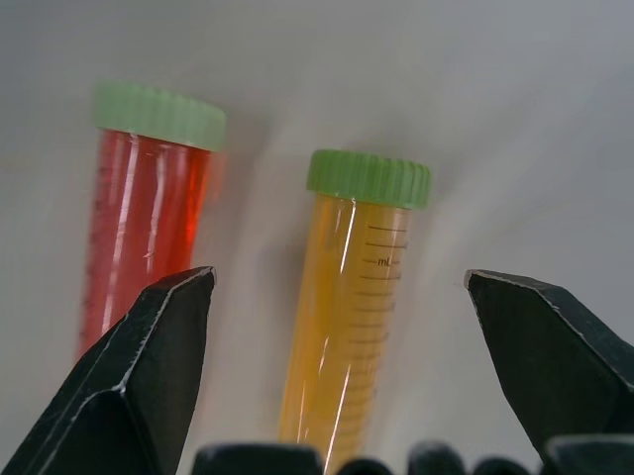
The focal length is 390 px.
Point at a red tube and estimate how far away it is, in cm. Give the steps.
Pixel: (143, 227)
Edges: (91, 218), (197, 224)
Size in pixels = √((197 − 91)² + (224 − 218)²) = 106 px
True size ≈ 3.0 cm
Distance from the camera = focal length × true size / size in pixels = 390 × 3.0 / 106 = 11.0 cm
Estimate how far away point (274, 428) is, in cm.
13.9
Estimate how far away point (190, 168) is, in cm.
11.3
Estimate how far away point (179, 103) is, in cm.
10.6
